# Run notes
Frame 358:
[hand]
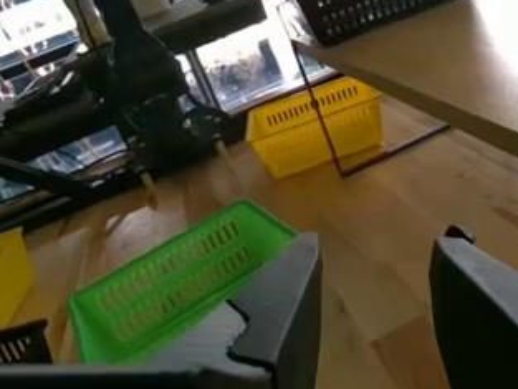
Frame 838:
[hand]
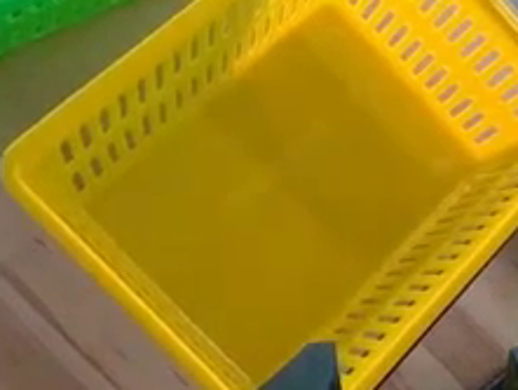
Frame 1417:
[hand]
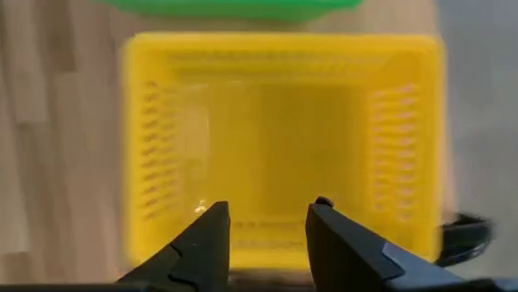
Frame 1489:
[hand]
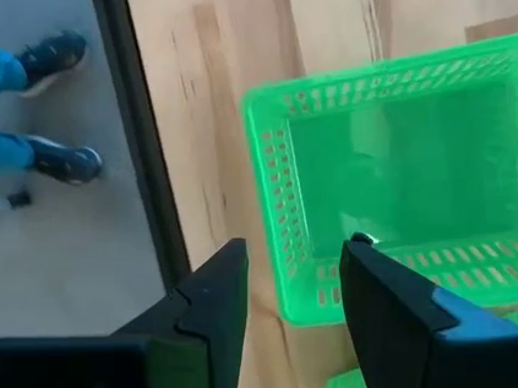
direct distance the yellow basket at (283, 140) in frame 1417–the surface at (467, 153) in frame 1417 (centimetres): 124
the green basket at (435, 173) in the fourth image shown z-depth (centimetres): 22
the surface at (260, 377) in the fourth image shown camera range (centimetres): 26
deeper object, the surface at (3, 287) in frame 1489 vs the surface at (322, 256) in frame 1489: surface at (3, 287) in frame 1489
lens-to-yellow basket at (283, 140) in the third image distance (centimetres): 23
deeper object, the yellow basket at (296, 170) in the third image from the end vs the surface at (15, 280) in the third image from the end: surface at (15, 280) in the third image from the end
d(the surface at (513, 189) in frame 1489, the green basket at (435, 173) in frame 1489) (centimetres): 4
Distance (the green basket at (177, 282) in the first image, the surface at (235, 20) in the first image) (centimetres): 74
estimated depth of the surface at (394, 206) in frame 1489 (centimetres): 23
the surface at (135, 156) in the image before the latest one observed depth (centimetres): 17
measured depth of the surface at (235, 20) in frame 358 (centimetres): 105
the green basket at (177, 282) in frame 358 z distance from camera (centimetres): 44
